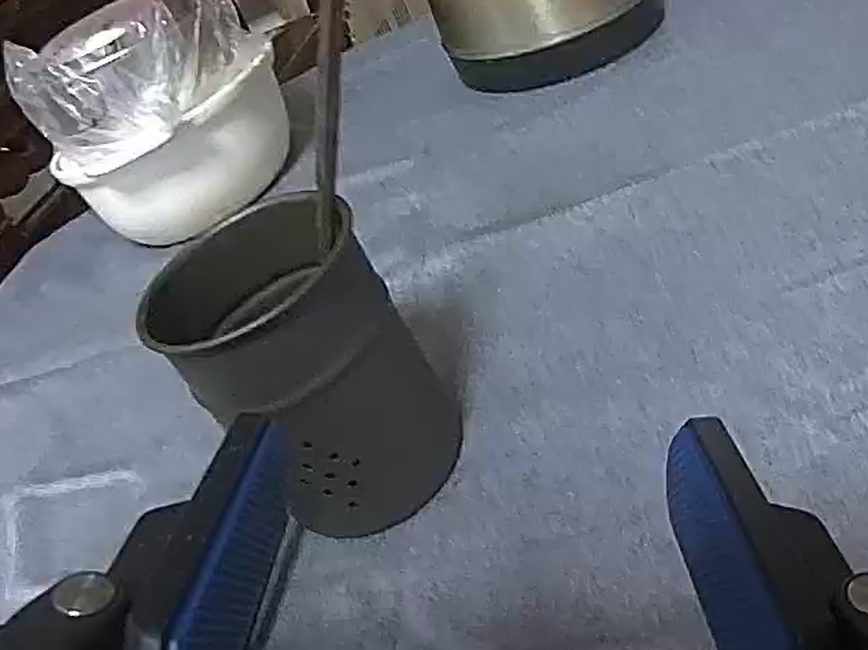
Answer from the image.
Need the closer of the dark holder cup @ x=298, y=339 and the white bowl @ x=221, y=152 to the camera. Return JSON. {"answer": "dark holder cup"}
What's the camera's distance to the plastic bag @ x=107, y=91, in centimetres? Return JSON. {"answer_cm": 49.7}
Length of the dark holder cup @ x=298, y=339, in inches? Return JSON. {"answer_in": 4.8}
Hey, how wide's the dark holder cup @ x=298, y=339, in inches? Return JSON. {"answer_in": 2.7}
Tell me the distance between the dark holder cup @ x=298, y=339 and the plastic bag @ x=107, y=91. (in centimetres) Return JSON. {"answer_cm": 33.1}
